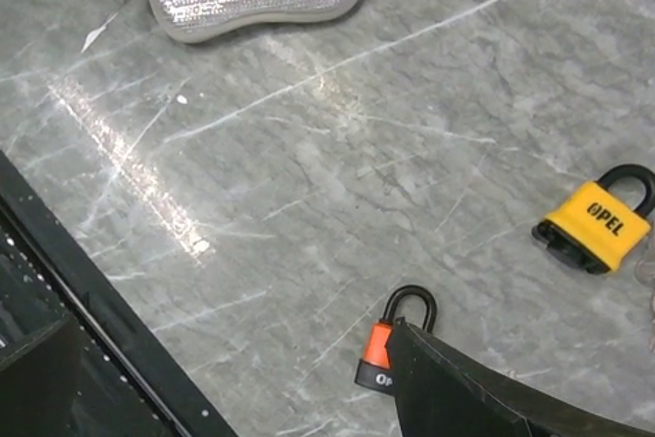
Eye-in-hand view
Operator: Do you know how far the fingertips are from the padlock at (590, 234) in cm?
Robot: 26.0 centimetres
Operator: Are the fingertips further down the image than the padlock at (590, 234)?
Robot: yes
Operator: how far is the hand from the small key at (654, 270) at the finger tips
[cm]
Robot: 31.0 centimetres
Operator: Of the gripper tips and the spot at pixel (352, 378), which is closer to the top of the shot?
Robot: the gripper tips
